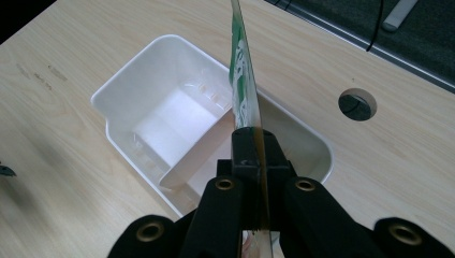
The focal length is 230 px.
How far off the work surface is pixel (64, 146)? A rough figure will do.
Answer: Its height is 0 centimeters.
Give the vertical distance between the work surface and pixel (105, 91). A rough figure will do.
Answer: Its height is 9 centimeters.
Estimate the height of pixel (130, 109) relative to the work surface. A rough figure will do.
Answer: It's 4 centimeters up.
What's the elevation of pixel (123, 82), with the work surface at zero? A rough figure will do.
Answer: It's 8 centimeters up.
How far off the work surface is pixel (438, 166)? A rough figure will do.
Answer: It's 0 centimeters up.
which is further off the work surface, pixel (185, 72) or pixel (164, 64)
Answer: Pixel (164, 64) is higher.
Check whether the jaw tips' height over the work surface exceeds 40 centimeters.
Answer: No
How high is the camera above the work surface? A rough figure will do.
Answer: It's 30 centimeters up.
